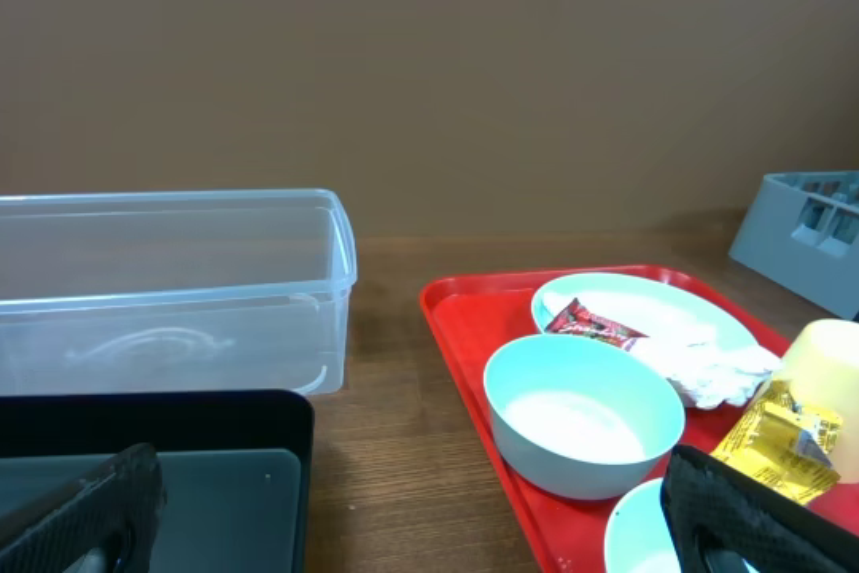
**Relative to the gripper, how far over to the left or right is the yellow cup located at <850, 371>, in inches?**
10.0 in to the right.

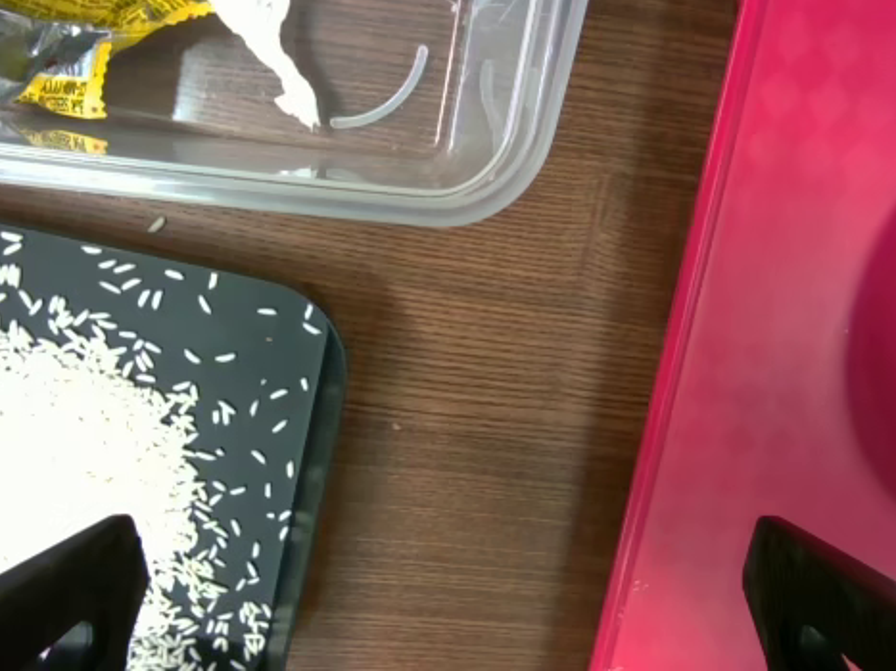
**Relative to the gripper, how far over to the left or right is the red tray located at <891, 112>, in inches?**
6.0 in to the right.

